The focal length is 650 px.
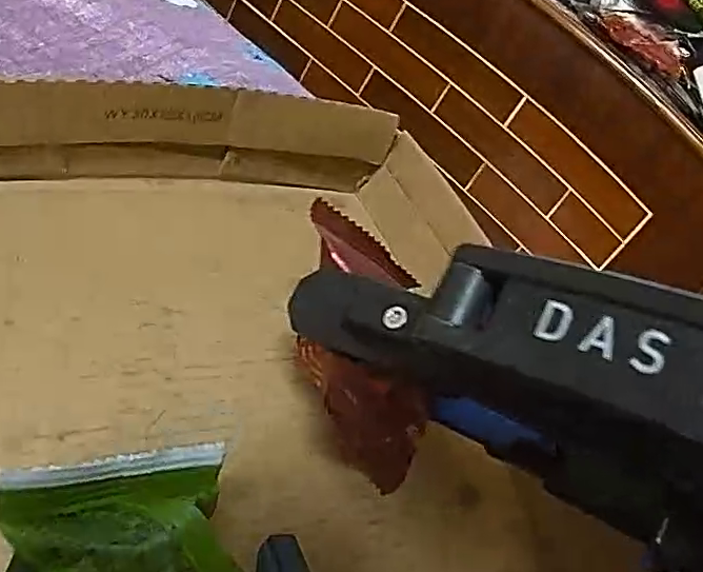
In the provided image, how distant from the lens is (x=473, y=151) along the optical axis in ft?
2.755

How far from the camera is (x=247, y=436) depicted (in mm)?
172

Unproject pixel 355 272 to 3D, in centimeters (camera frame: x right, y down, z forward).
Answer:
(0.1, -0.4, 17.3)

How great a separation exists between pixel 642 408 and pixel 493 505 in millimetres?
143

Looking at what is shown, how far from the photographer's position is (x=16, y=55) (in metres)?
0.245

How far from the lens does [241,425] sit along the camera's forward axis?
0.173m

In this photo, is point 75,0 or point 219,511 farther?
point 75,0

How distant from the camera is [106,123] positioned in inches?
7.69

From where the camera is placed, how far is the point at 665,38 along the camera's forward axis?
28.28 inches

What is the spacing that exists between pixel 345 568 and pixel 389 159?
169 mm

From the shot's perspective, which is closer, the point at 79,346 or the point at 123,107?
the point at 79,346

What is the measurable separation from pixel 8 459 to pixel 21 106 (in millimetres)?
108

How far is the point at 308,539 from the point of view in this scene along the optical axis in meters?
0.161

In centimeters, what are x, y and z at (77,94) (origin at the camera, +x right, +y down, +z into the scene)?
(-8.1, -6.2, 18.2)

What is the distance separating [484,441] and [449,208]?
107 millimetres

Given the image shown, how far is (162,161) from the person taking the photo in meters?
0.220

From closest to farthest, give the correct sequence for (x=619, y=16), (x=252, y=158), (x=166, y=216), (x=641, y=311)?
1. (x=641, y=311)
2. (x=166, y=216)
3. (x=252, y=158)
4. (x=619, y=16)

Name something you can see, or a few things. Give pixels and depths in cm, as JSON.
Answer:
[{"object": "red packet", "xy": [360, 402], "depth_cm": 16.7}, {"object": "wooden counter", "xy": [428, 23], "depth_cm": 81.4}]
